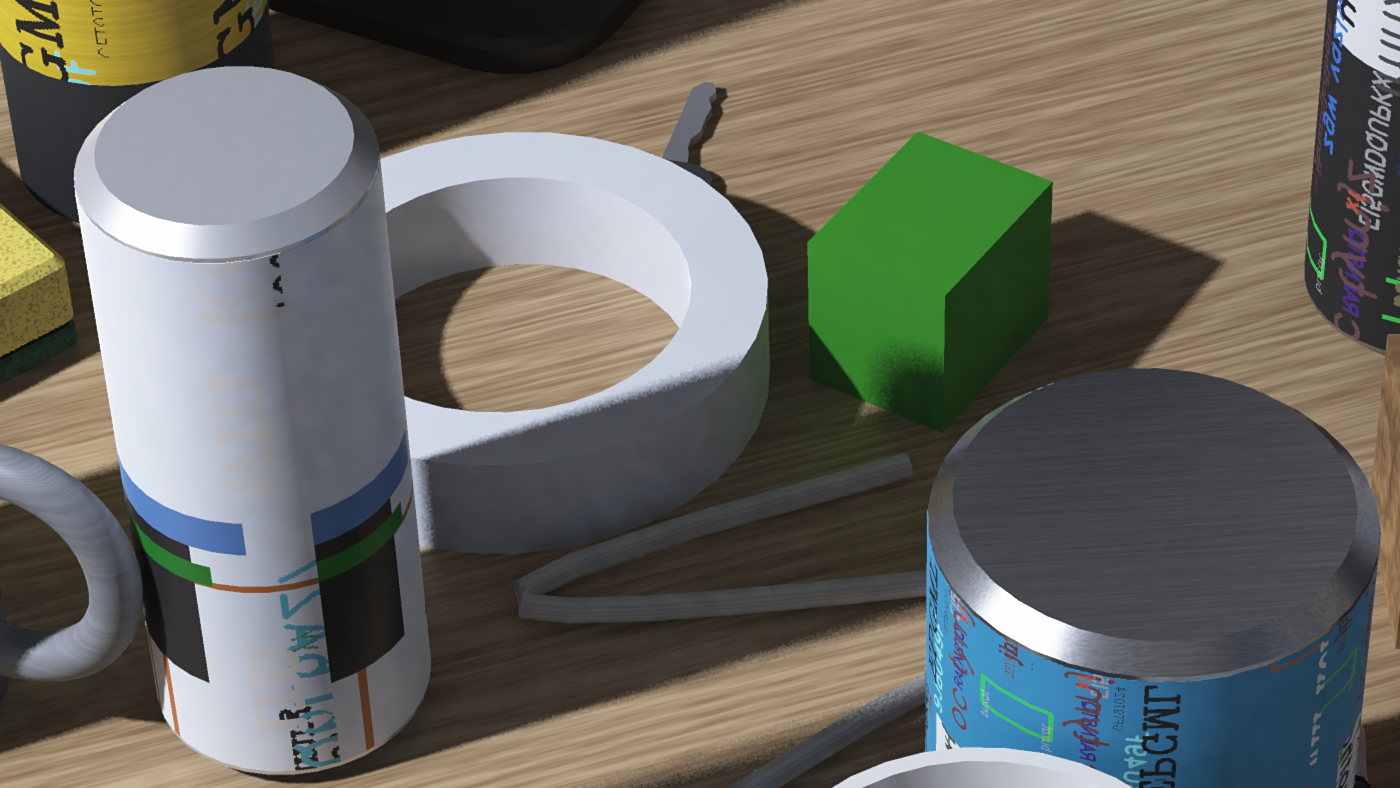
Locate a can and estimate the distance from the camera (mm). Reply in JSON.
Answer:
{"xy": [259, 414], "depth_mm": 725}

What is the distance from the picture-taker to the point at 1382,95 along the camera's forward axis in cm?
82.6

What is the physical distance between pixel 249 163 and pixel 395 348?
50 millimetres

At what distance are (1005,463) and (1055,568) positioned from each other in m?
0.026

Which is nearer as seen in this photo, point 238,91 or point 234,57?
point 238,91

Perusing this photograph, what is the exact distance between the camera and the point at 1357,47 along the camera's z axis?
82.6 cm

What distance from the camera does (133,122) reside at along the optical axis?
72.4cm

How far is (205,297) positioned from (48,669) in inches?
4.27

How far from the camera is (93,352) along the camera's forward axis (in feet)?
2.903

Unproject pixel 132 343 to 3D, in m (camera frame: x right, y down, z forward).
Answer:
(-0.099, -0.009, 0.722)

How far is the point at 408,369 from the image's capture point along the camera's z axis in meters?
0.878

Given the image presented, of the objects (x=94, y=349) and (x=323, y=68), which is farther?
(x=323, y=68)

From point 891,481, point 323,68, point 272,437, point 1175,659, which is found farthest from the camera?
point 323,68

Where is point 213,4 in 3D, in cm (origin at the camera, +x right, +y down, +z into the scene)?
(-10.4, -8.3, 88.7)

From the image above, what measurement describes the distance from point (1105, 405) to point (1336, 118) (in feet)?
0.553

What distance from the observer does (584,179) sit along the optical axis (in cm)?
88.6

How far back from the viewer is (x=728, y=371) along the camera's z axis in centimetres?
83.8

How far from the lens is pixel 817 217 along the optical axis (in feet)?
2.993
